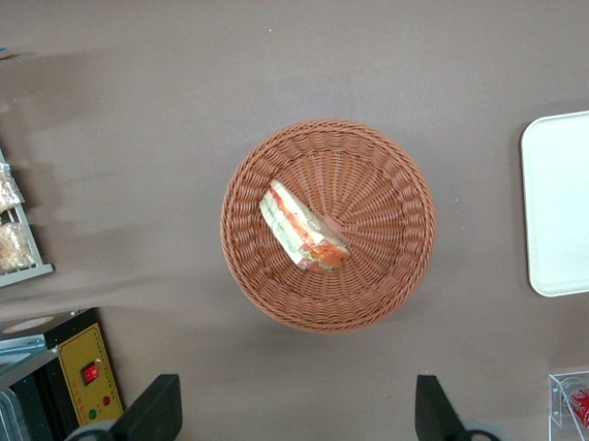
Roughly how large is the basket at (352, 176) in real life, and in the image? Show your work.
Physical size ≈ 29.2 cm
Opposite edges: (252, 302), (403, 150)
Apparent size = √((403 − 252)² + (302 − 150)²) = 214 px
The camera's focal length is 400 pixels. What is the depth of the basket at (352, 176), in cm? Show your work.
Depth = focal length × physical size / apparent size = 400 × 29.2 / 214 = 54.6 cm
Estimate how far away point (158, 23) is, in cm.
55.3
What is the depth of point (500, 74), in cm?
56.0
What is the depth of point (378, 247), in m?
0.589
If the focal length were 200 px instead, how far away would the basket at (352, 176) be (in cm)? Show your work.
Depth = focal length × physical size / apparent size = 200 × 29.2 / 214 = 27.3 cm
